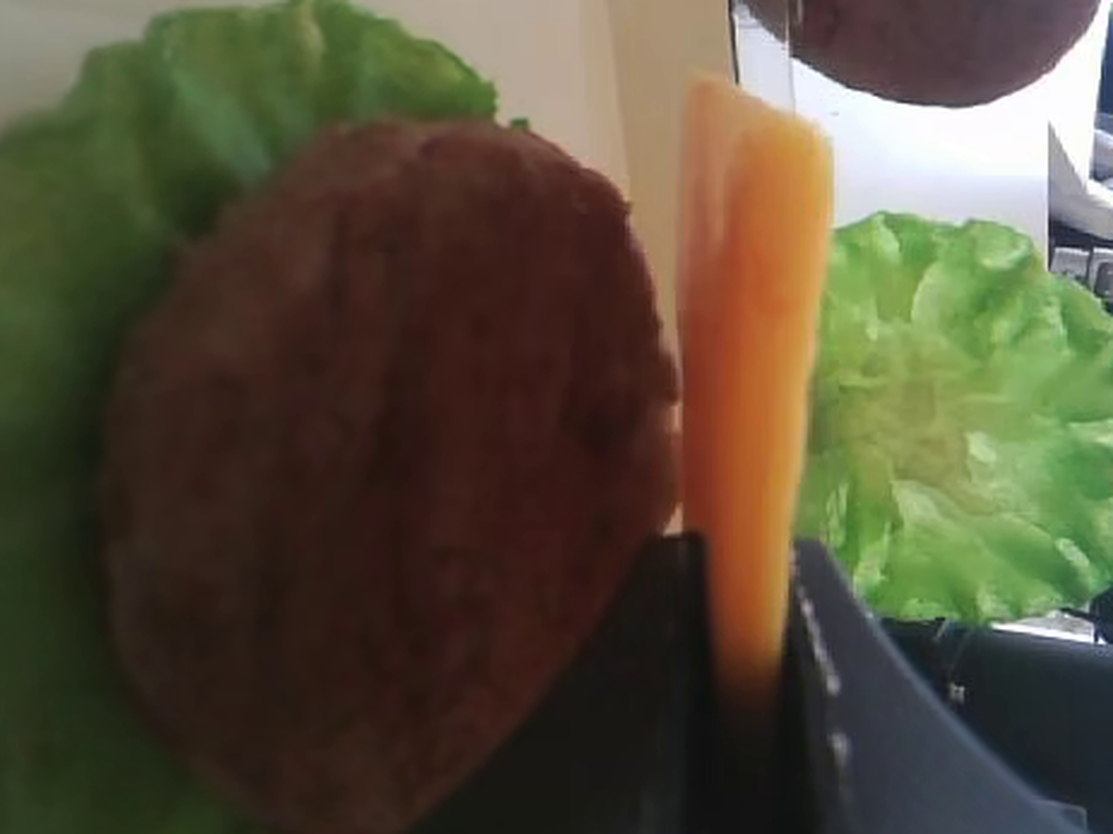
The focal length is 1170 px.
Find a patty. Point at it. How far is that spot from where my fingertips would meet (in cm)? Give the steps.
Where the fingertips would meet: at (735, 588), depth ≈ 12.1 cm
Patty: at (390, 438), depth ≈ 12.9 cm
Forward = object depth - fingertip depth = 12.9 - 12.1 = 0.8 cm
Right of the fingertips ≈ -3.8 cm
Down from the fingertips ≈ -1.5 cm
Distance = sqrt(forward^2 + right^2 + down^2) = sqrt(0.8^2 + (-3.8)^2 + (-1.5)^2) = 4.2 cm
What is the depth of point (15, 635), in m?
0.12
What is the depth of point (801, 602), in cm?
10.0
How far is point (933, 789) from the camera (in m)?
0.07
